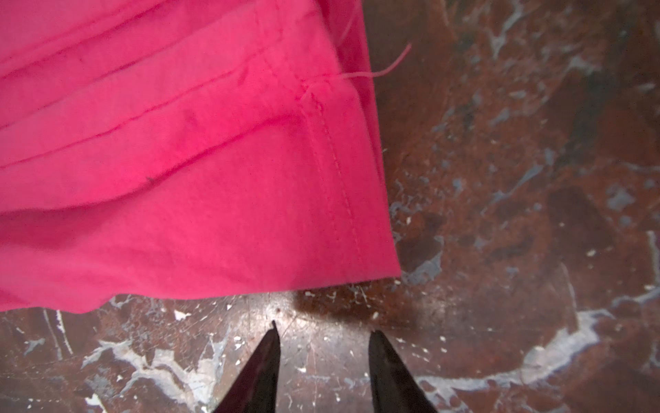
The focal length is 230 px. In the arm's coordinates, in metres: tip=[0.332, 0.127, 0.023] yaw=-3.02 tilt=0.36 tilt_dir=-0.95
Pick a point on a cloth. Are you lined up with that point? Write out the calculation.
Cloth: at (191, 159)
Spot straight below the gripper: (324, 319)
Gap right in the picture ≈ -0.053 m
Gap up in the picture ≈ 0.068 m
Picture right, in the arm's axes = (cos(yaw), sin(yaw)) = (cos(-3.02), sin(-3.02)) = (-0.993, -0.121)
Picture up, in the arm's axes = (-sin(yaw), cos(yaw)) = (0.121, -0.993)
Move = gap right × picture right + gap up × picture up = -0.053 × (-0.993, -0.121) + 0.068 × (0.121, -0.993) = (0.061, -0.061) m
Target = tip + move = (0.332, 0.127) + (0.061, -0.061) = (0.393, 0.066) m
Length of the move = √(0.061² + (-0.061)²) = 0.086 m
Lined up (within 0.02 m)? 0.086 ≥ 0.02, so no
